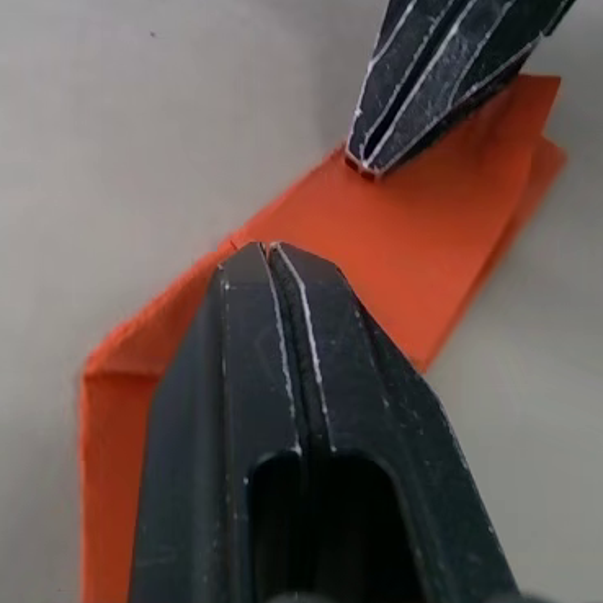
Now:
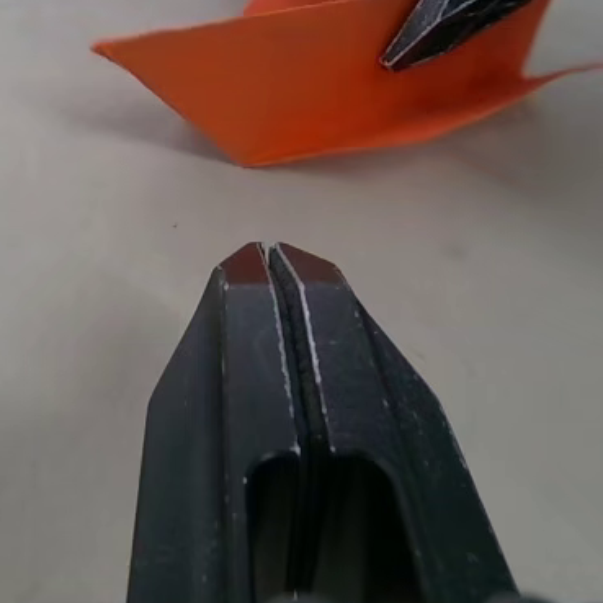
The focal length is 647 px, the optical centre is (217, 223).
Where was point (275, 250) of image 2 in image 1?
on the gripper
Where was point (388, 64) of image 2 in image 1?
moved
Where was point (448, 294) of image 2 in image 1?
hidden
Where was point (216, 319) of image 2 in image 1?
on the gripper
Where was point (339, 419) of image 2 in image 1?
on the gripper
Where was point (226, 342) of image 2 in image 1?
on the gripper
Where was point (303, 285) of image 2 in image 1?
on the gripper
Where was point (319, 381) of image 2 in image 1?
on the gripper
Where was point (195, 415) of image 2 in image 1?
on the gripper
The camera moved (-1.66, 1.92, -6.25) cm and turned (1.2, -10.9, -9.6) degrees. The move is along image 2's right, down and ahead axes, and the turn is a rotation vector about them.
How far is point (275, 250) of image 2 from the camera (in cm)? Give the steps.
Same point in image 1: it moves with the camera, so can't triangulate
Estimated depth ≈ 8.7 cm
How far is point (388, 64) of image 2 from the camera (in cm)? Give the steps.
Same point in image 1: it moved, so can't triangulate
Estimated depth ≈ 17.0 cm
